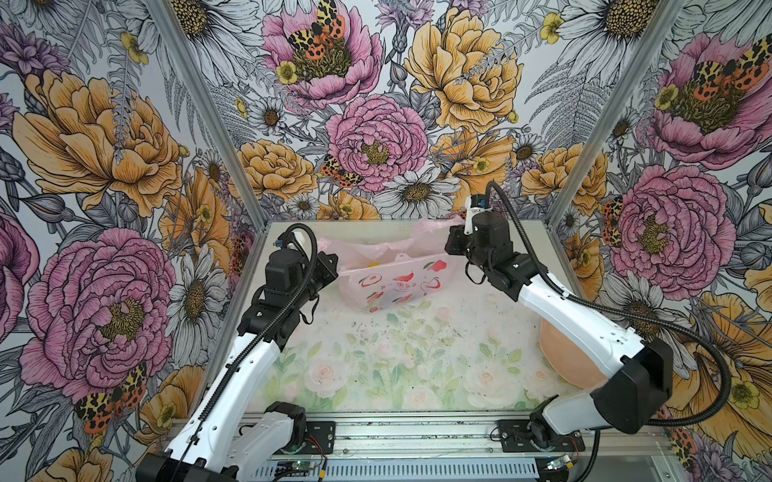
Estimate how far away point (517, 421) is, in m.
0.771
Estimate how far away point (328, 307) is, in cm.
98.2
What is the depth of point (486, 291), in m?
1.036
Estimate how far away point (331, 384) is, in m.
0.850
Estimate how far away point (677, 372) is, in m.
0.731
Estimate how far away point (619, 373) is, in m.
0.416
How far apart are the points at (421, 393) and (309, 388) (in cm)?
30.7
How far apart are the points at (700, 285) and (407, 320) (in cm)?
71.2
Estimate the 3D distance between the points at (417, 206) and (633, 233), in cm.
70.1
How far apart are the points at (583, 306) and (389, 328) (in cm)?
57.6
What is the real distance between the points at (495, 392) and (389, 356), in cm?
30.4
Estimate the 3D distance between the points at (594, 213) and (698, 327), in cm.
45.9
